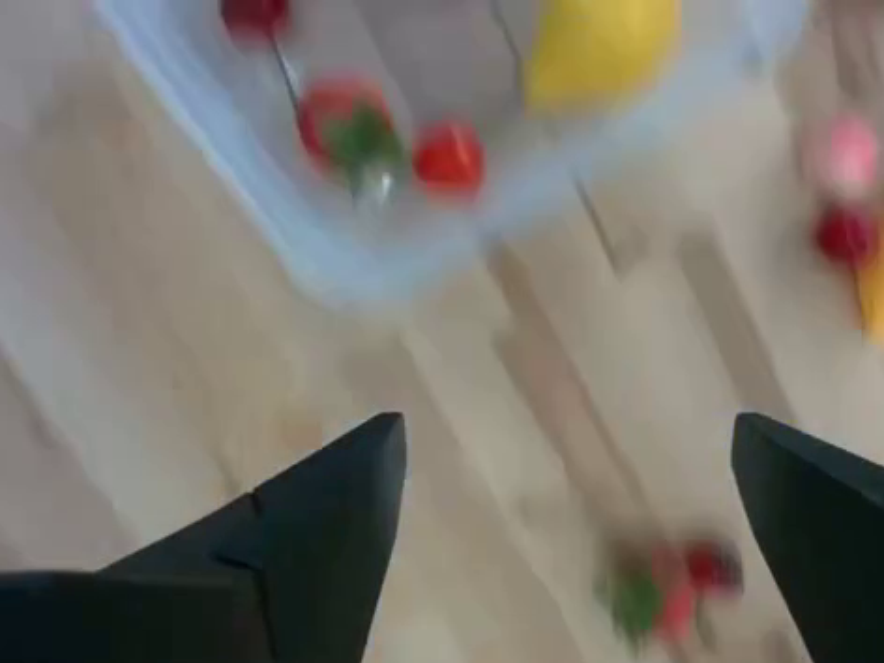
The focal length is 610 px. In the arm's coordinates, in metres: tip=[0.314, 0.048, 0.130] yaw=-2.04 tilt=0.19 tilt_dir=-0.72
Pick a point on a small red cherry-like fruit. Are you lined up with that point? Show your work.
Small red cherry-like fruit: at (845, 233)
Spot straight below the gripper: (538, 323)
Error right in the image ≈ 0.123 m
Error up in the image ≈ 0.036 m
Image right, in the arm's axes = (cos(yaw), sin(yaw)) = (cos(-2.04), sin(-2.04)) = (-0.452, -0.892)
Image up, in the arm's axes = (-sin(yaw), cos(yaw)) = (0.892, -0.452)
Move = error right × image right + error up × image up = 0.123 × (-0.452, -0.892) + 0.036 × (0.892, -0.452) = (-0.023, -0.126) m
New position = tip + move = (0.314, 0.048) + (-0.023, -0.126) = (0.291, -0.078) m
Distance to move = √((-0.023)² + (-0.126)²) = 0.128 m
Lined up (within 0.02 m)? 0.128 ≥ 0.02, so no
